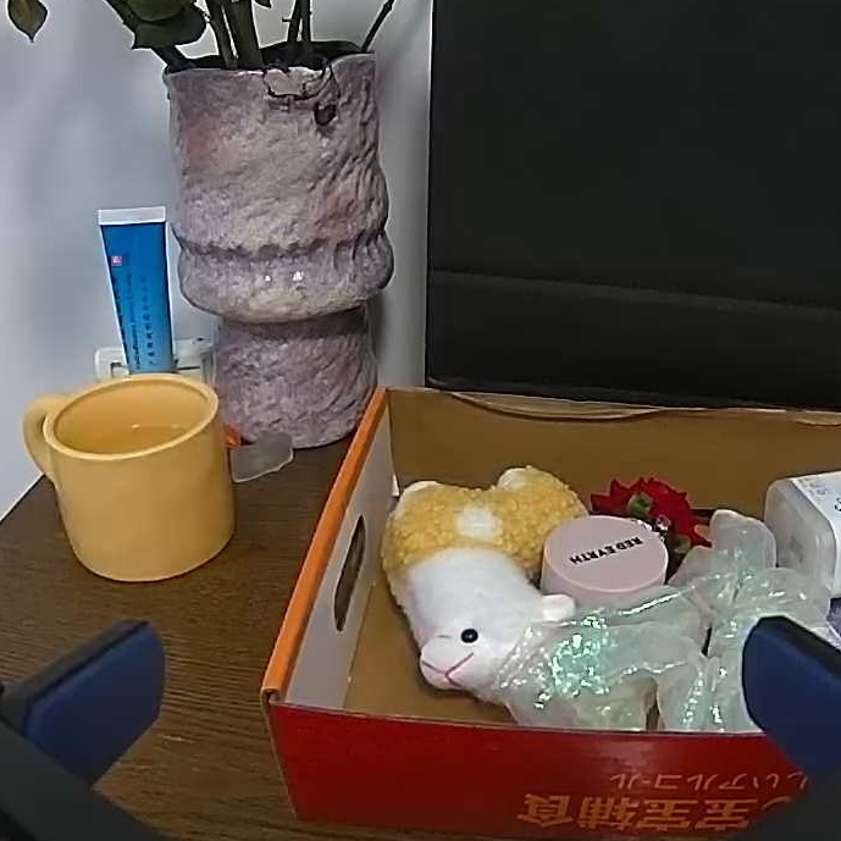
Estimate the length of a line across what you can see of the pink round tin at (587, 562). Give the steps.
Physical span ≈ 5.5 cm
Endpoints: (541, 562), (667, 562)
Span in the image = 667 − 541 = 126 px
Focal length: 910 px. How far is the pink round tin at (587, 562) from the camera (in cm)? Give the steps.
Depth = focal length × physical span / span in the image = 910 × 5.5 / 126 = 39.7 cm
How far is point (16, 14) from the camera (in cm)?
38.6
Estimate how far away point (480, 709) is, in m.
0.37
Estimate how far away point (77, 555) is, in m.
0.46
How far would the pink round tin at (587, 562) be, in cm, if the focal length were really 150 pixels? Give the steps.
Depth = focal length × physical span / span in the image = 150 × 5.5 / 126 = 6.5 cm
